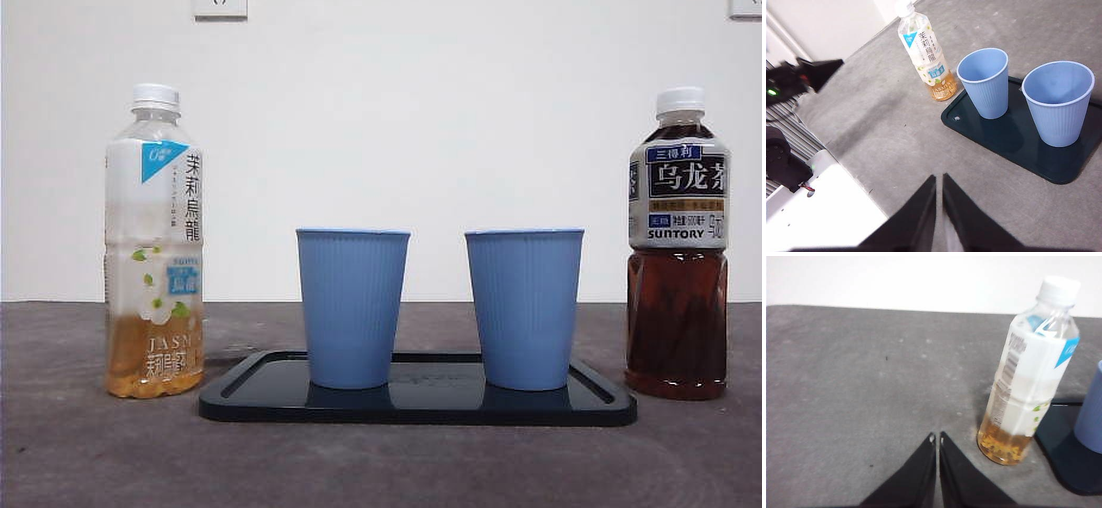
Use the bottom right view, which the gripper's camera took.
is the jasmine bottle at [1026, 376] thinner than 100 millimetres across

Yes

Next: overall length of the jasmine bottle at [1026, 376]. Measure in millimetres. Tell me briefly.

211 millimetres.

